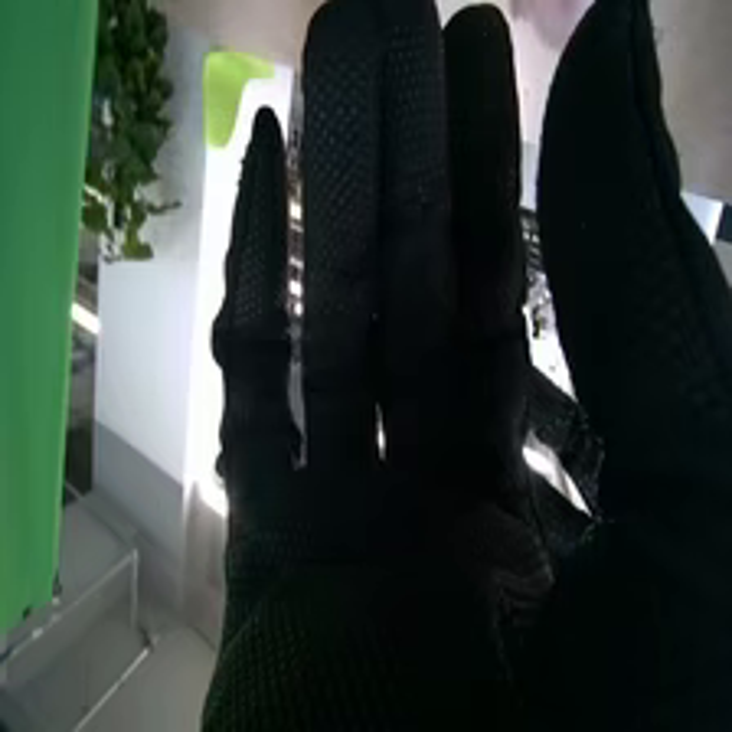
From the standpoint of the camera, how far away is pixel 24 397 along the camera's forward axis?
88.6 centimetres

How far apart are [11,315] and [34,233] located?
0.118 meters

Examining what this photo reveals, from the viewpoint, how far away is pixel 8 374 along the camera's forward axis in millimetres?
853

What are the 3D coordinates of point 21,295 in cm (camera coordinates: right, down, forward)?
(-79.6, -8.7, 83.7)

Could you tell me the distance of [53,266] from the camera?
86.6 cm

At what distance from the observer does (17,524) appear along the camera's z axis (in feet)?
3.109

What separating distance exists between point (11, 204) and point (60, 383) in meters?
0.266

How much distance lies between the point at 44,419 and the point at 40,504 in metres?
0.148

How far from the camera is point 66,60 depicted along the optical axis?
82.3 cm

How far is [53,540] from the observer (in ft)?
3.373

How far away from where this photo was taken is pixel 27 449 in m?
0.919

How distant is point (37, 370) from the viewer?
2.930ft

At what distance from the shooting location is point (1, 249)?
79.7 cm

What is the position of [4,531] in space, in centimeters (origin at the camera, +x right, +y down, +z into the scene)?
(-92.1, 23.8, 92.7)

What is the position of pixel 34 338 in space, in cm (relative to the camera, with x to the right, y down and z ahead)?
(-80.0, -3.4, 87.3)
